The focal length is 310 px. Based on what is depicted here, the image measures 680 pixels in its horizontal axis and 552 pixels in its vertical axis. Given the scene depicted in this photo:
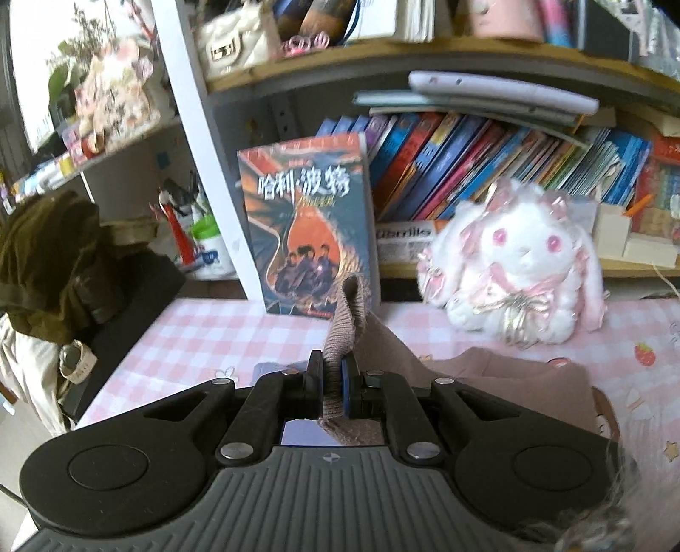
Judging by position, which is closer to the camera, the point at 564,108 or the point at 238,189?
the point at 564,108

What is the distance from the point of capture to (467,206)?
342mm

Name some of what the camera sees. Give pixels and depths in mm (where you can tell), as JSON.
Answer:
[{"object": "white plush rabbit", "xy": [519, 263], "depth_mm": 280}, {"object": "ribbed mauve cuff", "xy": [346, 314]}]

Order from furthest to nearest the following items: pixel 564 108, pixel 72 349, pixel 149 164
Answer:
pixel 149 164, pixel 72 349, pixel 564 108

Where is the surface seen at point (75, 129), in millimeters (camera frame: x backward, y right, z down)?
(-451, -537, -325)

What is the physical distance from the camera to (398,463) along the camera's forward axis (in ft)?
0.171

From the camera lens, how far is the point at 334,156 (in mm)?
319

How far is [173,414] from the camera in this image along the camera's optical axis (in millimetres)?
71

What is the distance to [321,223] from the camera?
1.173 feet

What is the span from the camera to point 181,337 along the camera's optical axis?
1.474ft

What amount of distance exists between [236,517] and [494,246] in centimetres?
32.5

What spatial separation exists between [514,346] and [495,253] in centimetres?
11.3

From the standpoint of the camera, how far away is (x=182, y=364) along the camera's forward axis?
0.399m

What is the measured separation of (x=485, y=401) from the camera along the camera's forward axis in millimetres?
73

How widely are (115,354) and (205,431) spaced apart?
471mm

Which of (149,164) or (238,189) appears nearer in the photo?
(238,189)

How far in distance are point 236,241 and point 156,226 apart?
290 mm

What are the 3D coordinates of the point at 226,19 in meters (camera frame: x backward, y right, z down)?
(-0.267, -0.122, -0.315)
